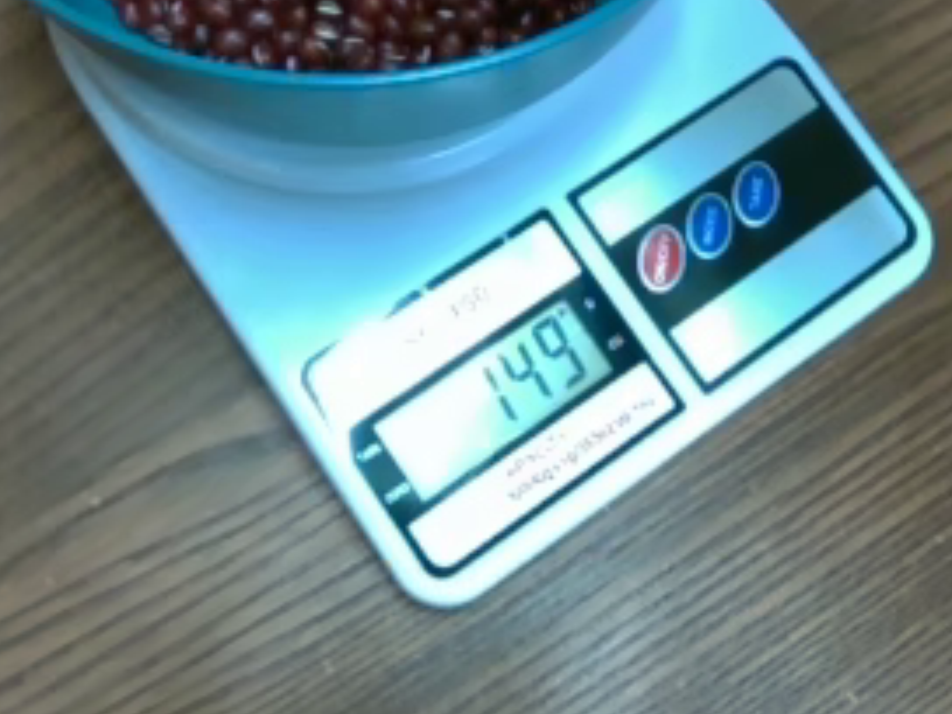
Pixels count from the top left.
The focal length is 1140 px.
Width of the display at x=516, y=383 please.
21 millimetres
how big is the display at x=516, y=383 lengthwise
51 millimetres
i need the depth for the scale
257 millimetres
